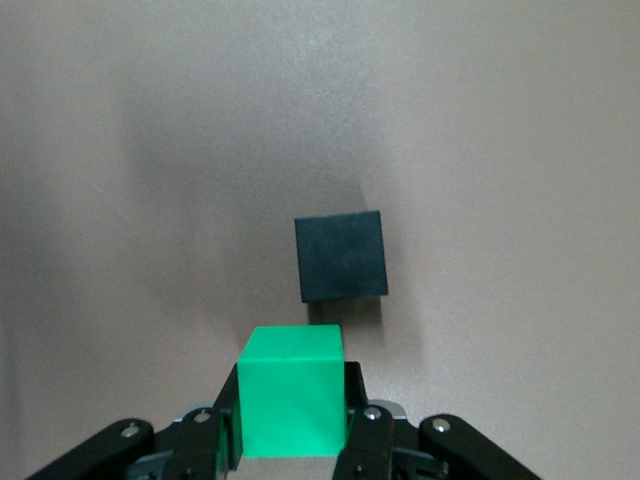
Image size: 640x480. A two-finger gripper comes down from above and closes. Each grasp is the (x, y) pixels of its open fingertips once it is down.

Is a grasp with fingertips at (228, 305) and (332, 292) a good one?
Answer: No

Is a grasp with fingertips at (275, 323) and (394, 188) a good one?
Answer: Yes

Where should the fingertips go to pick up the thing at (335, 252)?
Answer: [[280, 265], [403, 252]]

